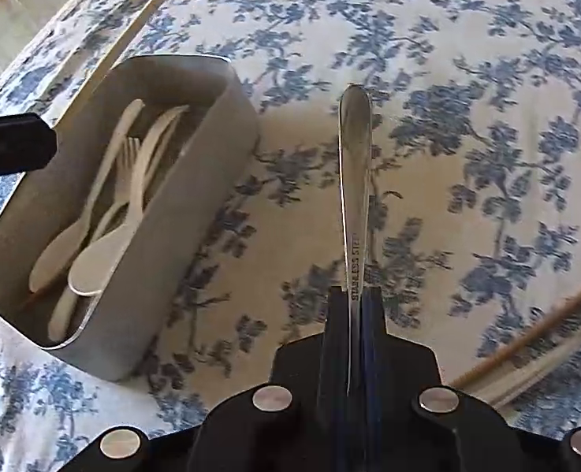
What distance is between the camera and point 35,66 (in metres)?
0.516

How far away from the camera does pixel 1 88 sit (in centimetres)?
51.9

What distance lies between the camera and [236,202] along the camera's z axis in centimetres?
30.2

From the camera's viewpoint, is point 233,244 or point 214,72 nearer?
point 233,244

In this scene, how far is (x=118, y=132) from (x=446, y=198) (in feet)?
0.743

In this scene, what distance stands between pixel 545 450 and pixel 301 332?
0.180m

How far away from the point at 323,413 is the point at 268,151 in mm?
251

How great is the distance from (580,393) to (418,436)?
15.8 cm

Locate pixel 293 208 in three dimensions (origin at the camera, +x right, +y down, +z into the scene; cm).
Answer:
(0.2, -1.6, 28.7)

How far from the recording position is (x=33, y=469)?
0.806ft

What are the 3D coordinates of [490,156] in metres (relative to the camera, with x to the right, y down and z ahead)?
(0.116, -0.045, 0.263)

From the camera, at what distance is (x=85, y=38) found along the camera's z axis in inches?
19.42

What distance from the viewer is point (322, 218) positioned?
10.90 inches

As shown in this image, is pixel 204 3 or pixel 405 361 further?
pixel 204 3

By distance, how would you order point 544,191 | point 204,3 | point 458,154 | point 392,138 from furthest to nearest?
point 204,3, point 392,138, point 458,154, point 544,191

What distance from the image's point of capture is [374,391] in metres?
0.086

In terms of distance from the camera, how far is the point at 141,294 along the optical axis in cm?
25.2
